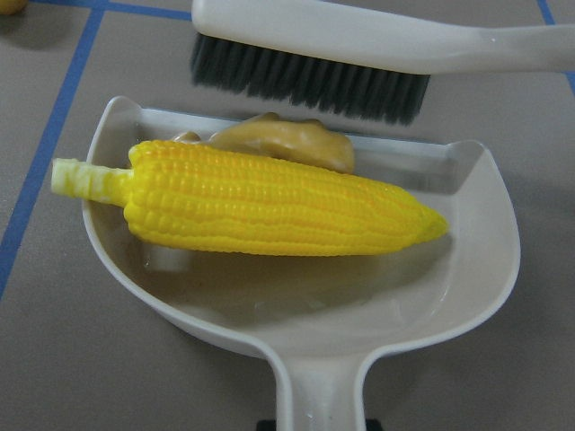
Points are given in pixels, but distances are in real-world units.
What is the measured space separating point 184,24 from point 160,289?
213 millimetres

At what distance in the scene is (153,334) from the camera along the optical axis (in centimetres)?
21.7

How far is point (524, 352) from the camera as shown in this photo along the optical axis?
0.783ft

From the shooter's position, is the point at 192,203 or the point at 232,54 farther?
the point at 232,54

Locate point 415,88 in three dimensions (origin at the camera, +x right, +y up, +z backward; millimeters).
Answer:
(73, 74, -240)

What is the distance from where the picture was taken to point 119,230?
0.209m

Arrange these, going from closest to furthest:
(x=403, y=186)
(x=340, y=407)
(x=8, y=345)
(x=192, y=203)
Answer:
(x=340, y=407), (x=192, y=203), (x=8, y=345), (x=403, y=186)

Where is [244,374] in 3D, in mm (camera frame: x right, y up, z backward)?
(-22, -80, -213)

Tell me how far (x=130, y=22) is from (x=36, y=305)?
0.219 meters

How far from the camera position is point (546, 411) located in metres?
0.225

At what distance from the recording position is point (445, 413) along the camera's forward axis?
21.7cm

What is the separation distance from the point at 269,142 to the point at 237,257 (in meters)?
0.067

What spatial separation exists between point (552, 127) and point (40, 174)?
36.6 centimetres

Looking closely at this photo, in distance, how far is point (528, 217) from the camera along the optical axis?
28.3 centimetres

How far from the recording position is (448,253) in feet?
0.849

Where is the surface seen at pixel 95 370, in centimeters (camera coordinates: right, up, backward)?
(-9.5, -7.5, -20.5)

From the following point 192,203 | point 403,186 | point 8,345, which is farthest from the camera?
point 403,186

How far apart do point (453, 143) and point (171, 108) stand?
198 mm

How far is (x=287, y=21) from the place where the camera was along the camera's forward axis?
0.665ft

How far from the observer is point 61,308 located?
0.710ft

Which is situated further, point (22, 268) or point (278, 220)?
point (22, 268)

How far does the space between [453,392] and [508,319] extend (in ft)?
0.193

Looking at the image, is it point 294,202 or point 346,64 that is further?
point 346,64
